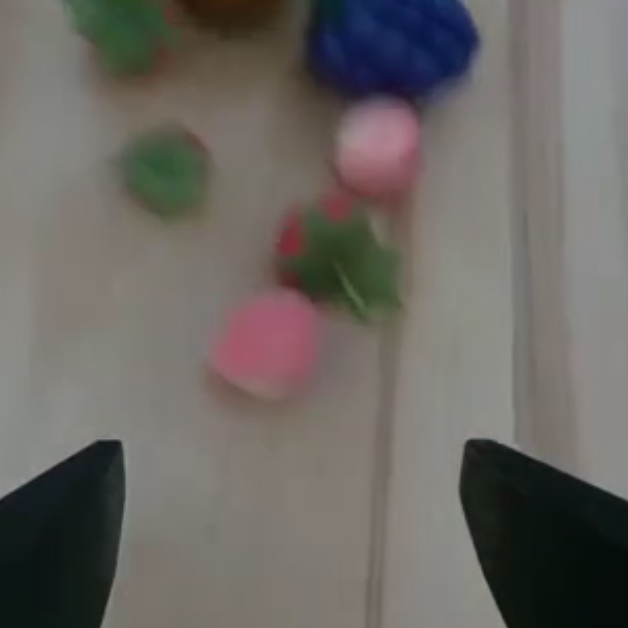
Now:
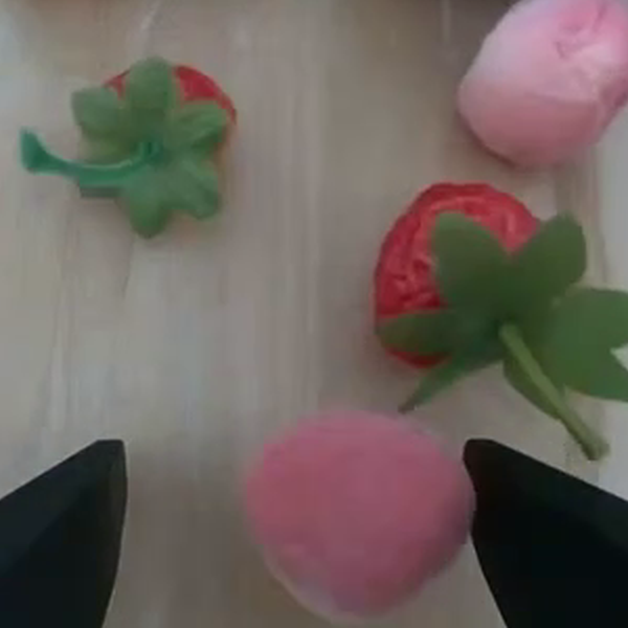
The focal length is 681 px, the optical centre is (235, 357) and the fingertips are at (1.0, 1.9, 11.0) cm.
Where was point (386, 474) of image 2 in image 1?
[283, 325]
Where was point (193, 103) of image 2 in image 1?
[188, 148]
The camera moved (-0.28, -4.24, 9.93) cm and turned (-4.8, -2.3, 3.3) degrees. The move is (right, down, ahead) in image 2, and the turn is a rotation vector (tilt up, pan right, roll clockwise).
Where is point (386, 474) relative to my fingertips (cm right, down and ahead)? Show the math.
Same point in image 1: (283, 325)
Lens distortion: small
With the camera's turn undone = (283, 325) rotated by (4.8, 2.3, -3.3) degrees = (307, 264)
Parallax in y = 264 − 474 = -210 px
Pixels from centre = 264 − 357 = -93 px
Depth = (focal length × move down − pixels from centre × move ahead) ÷ parallax = (681 × (-4.24) − (-93) × 9.93) ÷ (-210) = (-2887.44 − (-923.49)) ÷ (-210) = -1963.95 ÷ (-210) = 9.4 cm
Right of the camera = (x − centre x) × depth ÷ focal length = (386 − 235) × 9.4 ÷ 681 = 2.1 cm
Down from the camera = (y − centre y) × depth ÷ focal length = (474 − 357) × 9.4 ÷ 681 = 1.6 cm
From the fingertips = (right, down, depth) − fingertips = (2.1, 1.6, 9.4) − (1.0, 1.9, 11.0) = (1.1, -0.3, -1.6) cm
Would the fingertips close on that exact spot? yes
